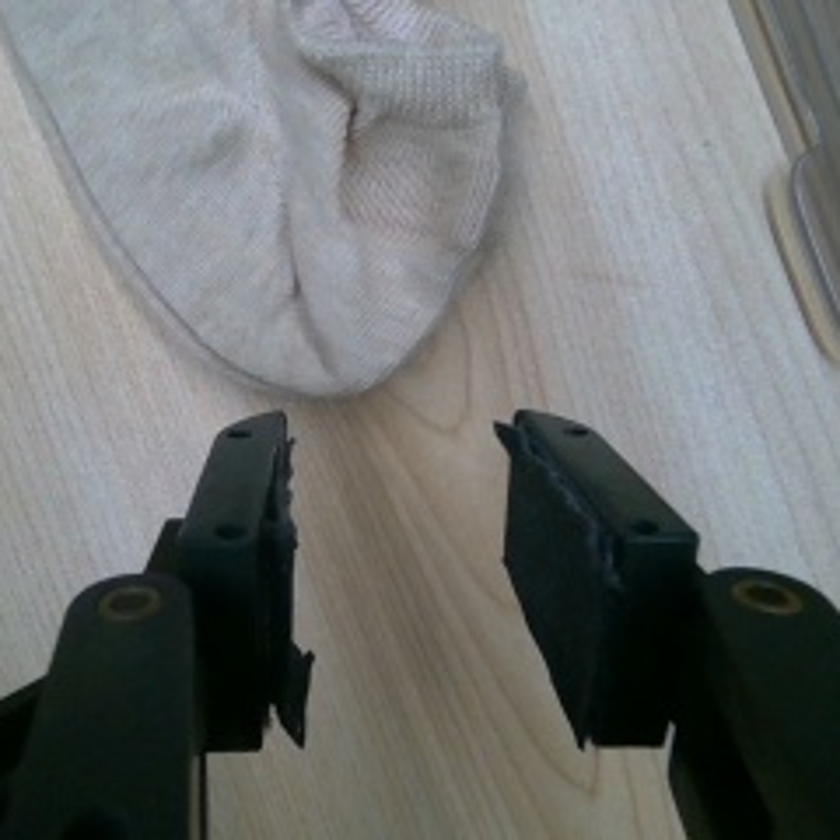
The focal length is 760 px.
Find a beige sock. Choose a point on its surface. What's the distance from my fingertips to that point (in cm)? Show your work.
Where the fingertips would meet: pixel (395, 464), depth ≈ 11.2 cm
Beige sock: pixel (281, 127), depth ≈ 14.6 cm
Forward = object depth - fingertip depth = 14.6 - 11.2 = 3.4 cm
Right of the fingertips ≈ -1.9 cm
Down from the fingertips ≈ -6.2 cm
Straight-line distance = √(forward² + right² + down²) = √(3.4² + (-1.9)² + (-6.2)²) = 7.3 cm
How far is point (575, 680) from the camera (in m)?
0.077
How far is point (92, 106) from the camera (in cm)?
14.9
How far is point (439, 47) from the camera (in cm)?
13.8
